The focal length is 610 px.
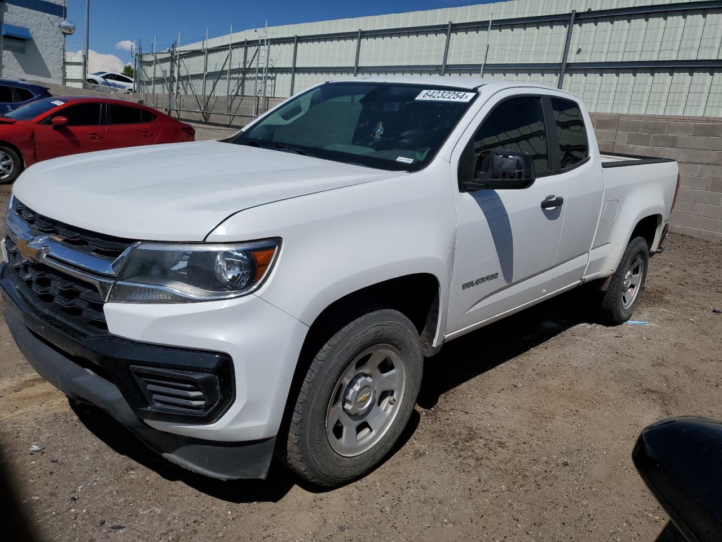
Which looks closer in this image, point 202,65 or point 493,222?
point 493,222

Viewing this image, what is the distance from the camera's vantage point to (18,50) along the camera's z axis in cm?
2633

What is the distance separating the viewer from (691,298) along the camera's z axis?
259 inches

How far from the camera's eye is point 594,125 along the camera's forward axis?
1033cm

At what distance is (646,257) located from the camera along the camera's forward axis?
5.45 metres

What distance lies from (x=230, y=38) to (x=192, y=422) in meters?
19.8

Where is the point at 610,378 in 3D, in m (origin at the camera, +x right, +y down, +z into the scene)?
(1.78, 0.77, 4.33)

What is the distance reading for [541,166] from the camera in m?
3.80

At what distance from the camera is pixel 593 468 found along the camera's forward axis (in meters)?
3.19

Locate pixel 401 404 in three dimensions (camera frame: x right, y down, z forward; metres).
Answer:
(0.20, 0.65, 2.95)

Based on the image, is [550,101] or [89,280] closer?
[89,280]

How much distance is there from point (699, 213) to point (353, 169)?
8.43m

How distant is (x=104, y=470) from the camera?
9.10 feet

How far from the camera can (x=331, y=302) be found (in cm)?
236

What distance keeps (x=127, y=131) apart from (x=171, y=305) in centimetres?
993

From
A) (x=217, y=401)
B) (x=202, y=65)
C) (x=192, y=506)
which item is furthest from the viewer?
(x=202, y=65)

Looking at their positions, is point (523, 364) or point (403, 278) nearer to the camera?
point (403, 278)

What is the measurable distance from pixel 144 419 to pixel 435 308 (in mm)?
1466

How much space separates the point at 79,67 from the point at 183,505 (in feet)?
131

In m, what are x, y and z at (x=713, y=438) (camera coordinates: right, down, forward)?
(0.79, 0.38, 1.36)

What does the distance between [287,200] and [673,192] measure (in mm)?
4516

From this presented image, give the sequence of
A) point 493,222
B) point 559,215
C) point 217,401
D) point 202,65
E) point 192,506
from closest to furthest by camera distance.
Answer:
point 217,401
point 192,506
point 493,222
point 559,215
point 202,65

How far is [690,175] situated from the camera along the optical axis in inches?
372
